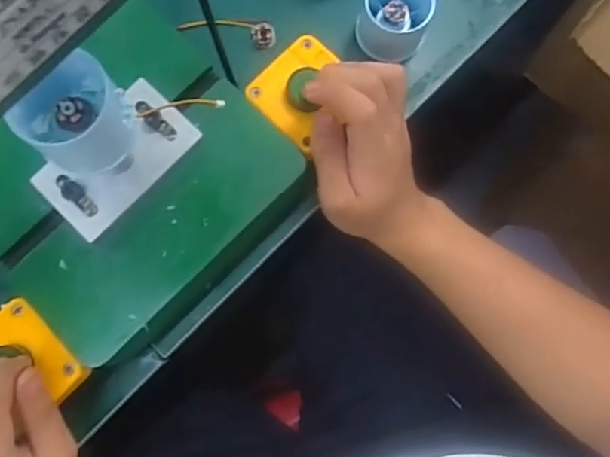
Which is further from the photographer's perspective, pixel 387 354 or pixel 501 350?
pixel 387 354

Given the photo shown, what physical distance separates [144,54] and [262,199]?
0.132m

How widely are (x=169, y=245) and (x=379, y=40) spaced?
0.240 m

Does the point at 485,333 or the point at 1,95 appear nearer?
the point at 1,95

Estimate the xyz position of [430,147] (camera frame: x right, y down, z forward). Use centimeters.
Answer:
(24.2, -15.9, 115.4)

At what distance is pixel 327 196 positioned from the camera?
1.328ft

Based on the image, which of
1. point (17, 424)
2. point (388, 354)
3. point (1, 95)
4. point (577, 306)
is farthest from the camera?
point (388, 354)

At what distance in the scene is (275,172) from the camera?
0.391 metres

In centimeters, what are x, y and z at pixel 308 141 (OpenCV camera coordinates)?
(0.2, -5.9, 40.3)

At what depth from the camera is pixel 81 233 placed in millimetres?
372

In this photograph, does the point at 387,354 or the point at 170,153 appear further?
the point at 387,354

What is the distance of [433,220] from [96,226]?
0.235 meters

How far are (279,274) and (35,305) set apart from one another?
0.245 m

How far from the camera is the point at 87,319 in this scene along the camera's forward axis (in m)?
0.370

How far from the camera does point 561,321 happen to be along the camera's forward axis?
0.448 m

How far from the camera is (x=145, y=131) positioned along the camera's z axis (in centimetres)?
38.1

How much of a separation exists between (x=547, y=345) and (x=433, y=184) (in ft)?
2.439

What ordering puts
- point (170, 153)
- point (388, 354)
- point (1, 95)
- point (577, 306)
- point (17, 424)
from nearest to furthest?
point (1, 95)
point (17, 424)
point (170, 153)
point (577, 306)
point (388, 354)

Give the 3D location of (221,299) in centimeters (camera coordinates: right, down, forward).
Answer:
(-6.3, 5.2, 44.6)

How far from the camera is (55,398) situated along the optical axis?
0.369 m

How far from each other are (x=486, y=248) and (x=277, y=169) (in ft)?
0.564

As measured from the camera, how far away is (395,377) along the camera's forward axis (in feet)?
1.811

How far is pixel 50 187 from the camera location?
37.4cm
